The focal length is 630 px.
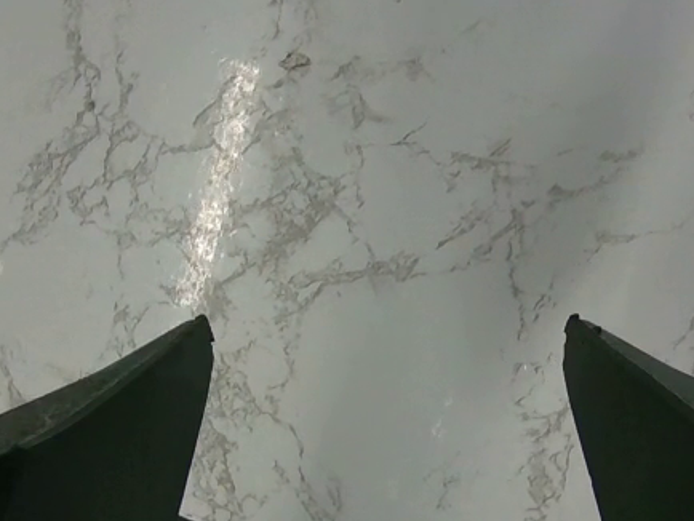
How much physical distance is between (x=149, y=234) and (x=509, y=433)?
7.36 inches

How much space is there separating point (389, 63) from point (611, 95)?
0.09 m

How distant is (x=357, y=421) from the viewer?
29.1 centimetres

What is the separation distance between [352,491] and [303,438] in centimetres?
3.5

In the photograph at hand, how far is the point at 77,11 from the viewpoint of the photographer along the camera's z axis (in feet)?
0.91

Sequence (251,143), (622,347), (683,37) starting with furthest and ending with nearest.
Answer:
(251,143) > (683,37) > (622,347)

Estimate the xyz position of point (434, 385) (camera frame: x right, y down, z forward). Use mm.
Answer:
(39, 56, 280)

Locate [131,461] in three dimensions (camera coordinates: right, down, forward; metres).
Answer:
(-0.036, 0.034, 0.108)

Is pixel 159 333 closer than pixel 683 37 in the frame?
No

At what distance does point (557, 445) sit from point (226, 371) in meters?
0.16

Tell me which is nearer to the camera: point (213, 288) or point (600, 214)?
point (600, 214)

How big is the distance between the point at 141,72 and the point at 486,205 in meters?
0.16

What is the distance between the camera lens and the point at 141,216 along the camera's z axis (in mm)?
292

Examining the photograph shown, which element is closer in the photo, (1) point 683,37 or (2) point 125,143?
(1) point 683,37

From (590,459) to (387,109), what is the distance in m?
0.17

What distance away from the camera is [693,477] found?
0.276 ft

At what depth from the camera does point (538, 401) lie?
0.27 m

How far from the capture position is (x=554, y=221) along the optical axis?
0.836 ft

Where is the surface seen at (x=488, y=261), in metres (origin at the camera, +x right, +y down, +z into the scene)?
(0.061, 0.000, 0.264)

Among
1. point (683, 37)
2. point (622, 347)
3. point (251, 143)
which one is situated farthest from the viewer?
point (251, 143)

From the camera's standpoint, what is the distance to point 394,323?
278 mm

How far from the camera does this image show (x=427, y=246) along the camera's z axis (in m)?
0.27

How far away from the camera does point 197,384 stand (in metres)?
0.14
